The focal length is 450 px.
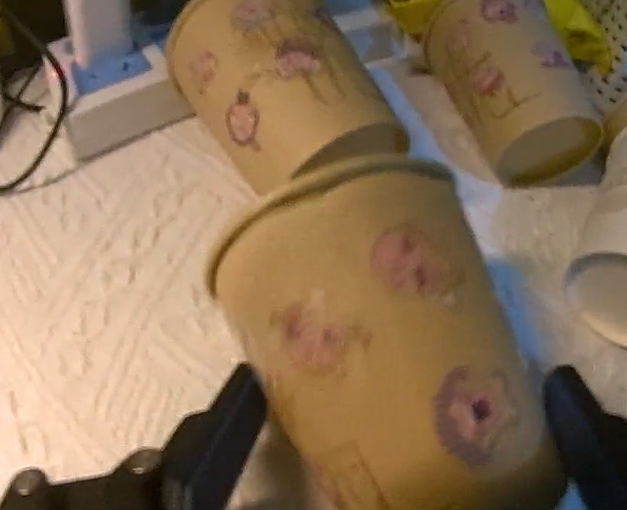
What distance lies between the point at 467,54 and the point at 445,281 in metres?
0.135

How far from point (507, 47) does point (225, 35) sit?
0.114m

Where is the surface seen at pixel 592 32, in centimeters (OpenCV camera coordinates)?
(15.5, -13.3, 19.8)

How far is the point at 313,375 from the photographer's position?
0.272ft

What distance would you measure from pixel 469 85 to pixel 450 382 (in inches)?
5.70

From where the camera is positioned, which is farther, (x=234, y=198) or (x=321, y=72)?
(x=234, y=198)

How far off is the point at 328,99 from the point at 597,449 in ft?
0.378

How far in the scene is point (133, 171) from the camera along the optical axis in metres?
0.175

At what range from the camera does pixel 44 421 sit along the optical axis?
0.117m

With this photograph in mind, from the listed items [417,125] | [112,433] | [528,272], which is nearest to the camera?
[112,433]

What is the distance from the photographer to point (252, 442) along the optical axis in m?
0.100

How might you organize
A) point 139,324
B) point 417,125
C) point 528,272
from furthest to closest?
point 417,125, point 528,272, point 139,324

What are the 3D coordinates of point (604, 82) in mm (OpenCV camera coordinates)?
(178, -112, 222)

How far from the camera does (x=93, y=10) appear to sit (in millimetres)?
147

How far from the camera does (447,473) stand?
0.071 m

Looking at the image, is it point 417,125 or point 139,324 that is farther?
point 417,125

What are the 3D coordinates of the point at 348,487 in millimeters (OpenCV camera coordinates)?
(5, 46, 79)

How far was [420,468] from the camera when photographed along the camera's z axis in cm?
7.2

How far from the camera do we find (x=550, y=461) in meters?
0.078

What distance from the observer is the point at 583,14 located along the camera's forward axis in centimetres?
19.9

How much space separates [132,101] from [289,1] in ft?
0.252

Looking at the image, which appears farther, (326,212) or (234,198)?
(234,198)

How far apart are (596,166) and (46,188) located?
27.0 cm
